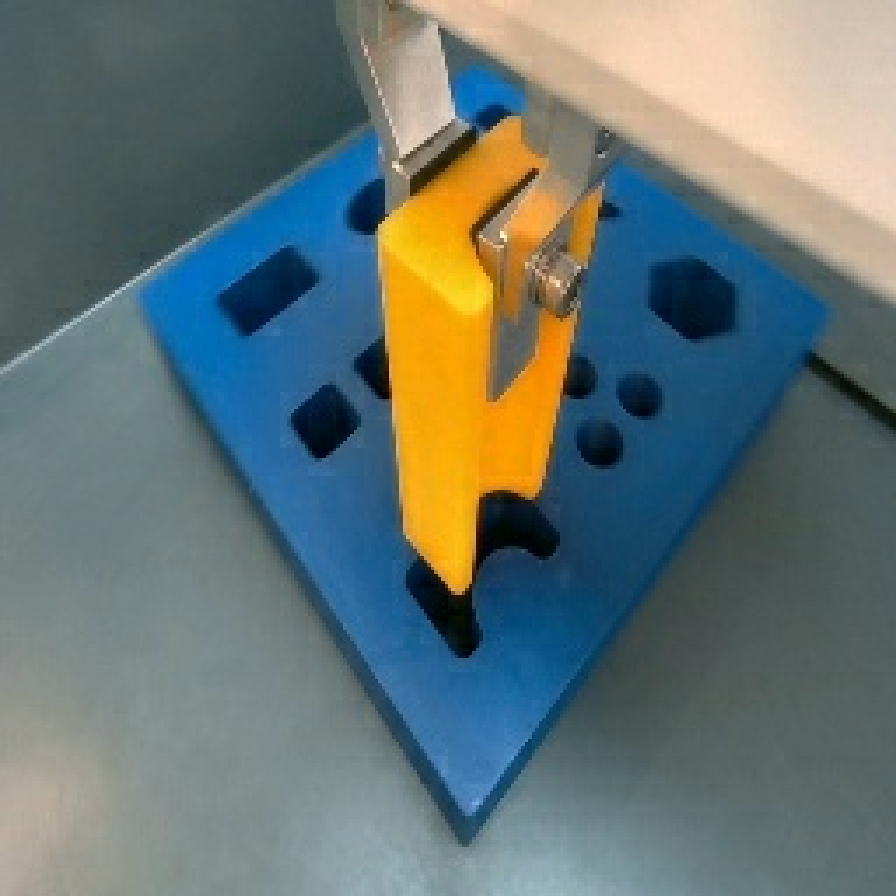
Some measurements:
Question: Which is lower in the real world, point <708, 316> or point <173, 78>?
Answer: Point <708, 316>.

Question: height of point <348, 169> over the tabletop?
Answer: 49 mm.

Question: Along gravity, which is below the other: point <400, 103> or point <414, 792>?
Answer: Point <414, 792>.

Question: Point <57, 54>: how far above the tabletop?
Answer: 91 mm.

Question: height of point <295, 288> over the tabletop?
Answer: 30 mm.

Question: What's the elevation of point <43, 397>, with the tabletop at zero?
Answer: 0 mm.

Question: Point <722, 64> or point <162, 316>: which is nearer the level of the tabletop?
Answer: Point <162, 316>.

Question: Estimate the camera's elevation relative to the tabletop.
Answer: 223 mm.

